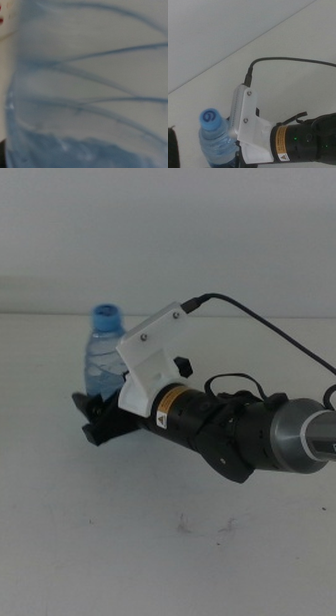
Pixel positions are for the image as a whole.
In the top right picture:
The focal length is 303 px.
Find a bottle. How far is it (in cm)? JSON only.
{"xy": [214, 136], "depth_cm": 43.9}
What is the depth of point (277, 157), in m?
0.45
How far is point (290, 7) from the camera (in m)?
0.80
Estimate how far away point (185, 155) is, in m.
0.60
